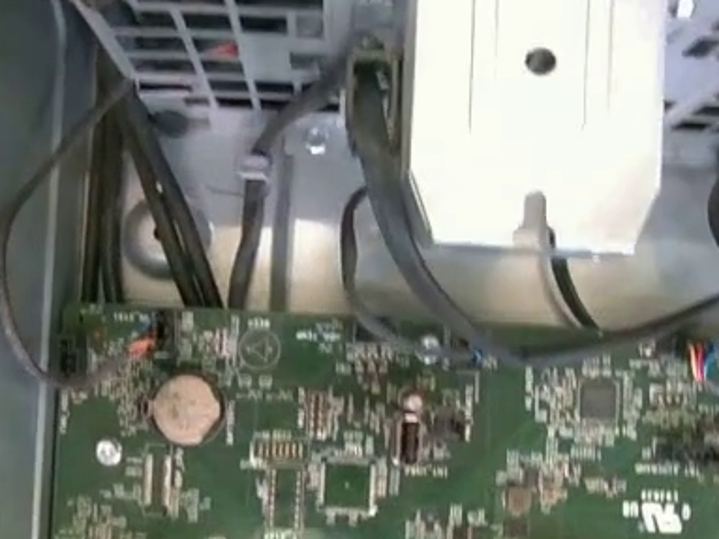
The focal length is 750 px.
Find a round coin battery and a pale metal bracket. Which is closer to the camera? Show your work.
Round coin battery: at (184, 402), depth ≈ 21.8 cm
Pale metal bracket: at (537, 68), depth ≈ 14.4 cm
Comparison: 14.4 < 21.8
Closer: pale metal bracket
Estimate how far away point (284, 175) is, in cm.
23.8
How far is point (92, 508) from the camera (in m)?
0.224
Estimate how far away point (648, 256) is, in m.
0.236
